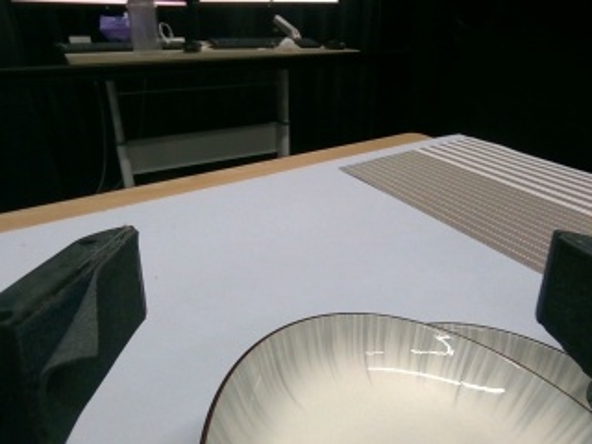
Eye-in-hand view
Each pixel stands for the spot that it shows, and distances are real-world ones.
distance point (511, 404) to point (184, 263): 0.27 m.
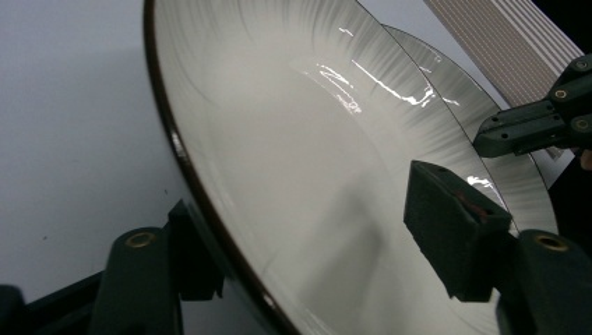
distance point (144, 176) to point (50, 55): 0.08 m.
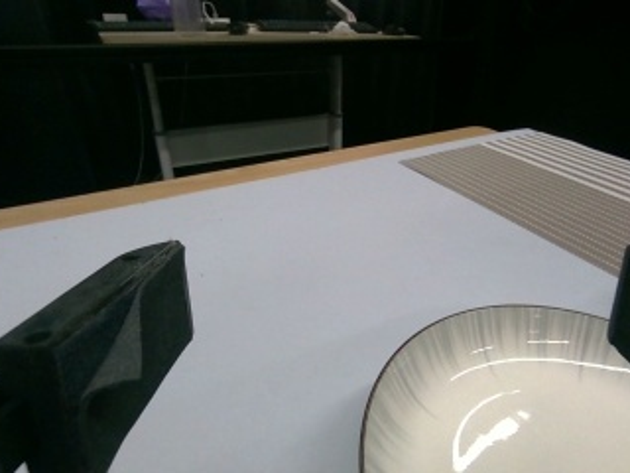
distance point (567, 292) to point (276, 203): 0.28 m.
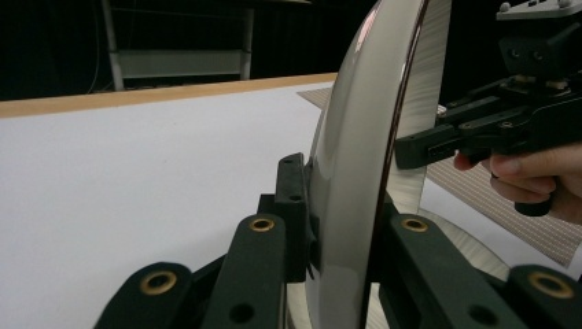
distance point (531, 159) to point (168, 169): 0.32 m.
